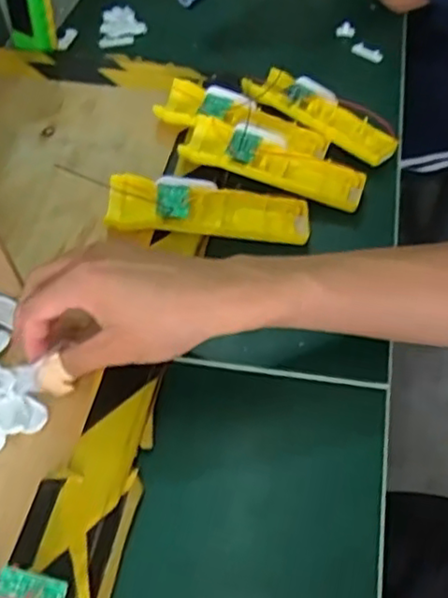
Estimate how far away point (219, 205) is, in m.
0.516
